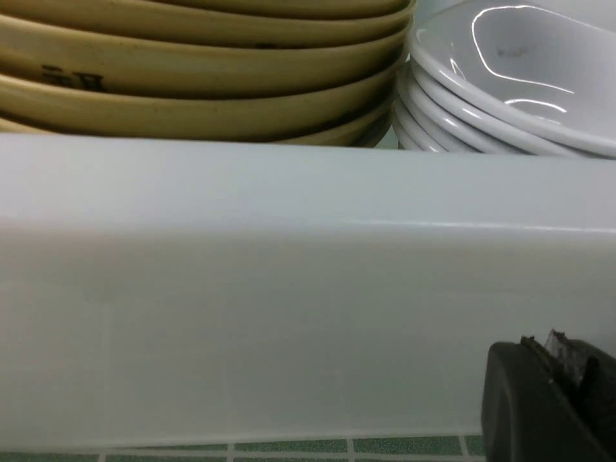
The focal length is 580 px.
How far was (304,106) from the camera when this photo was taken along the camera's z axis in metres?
0.202

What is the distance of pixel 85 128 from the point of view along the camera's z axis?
0.190 m

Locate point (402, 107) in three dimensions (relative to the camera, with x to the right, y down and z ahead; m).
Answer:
(0.036, -0.047, 0.222)

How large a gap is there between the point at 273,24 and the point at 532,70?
0.438ft

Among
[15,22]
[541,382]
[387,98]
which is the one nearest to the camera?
[541,382]

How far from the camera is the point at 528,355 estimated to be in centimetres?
10.6

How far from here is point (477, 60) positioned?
0.808 ft

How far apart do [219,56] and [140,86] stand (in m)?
0.027

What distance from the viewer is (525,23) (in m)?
0.251

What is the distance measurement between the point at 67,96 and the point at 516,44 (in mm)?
184

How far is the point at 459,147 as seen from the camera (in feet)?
0.623

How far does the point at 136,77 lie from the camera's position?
179 millimetres

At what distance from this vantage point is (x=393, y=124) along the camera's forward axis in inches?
9.09

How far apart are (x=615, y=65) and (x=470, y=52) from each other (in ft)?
0.204

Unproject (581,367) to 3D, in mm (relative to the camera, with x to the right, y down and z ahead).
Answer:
(48, 24, 101)

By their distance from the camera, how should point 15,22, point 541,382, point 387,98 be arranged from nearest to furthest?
point 541,382
point 15,22
point 387,98

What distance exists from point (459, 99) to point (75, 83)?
122 millimetres

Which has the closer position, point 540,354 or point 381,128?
point 540,354

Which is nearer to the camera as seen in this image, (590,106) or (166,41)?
(166,41)

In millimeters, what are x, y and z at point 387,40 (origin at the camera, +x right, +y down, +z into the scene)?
(29, -70, 214)

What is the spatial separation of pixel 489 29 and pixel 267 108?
116mm

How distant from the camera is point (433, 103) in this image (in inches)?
7.87
